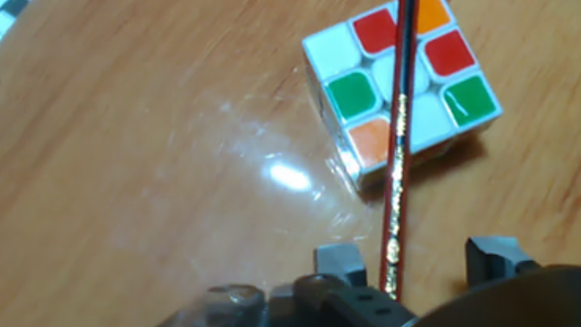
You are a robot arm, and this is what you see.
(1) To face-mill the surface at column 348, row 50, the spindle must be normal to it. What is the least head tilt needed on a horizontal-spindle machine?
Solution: About 89°
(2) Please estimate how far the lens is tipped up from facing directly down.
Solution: About 10°
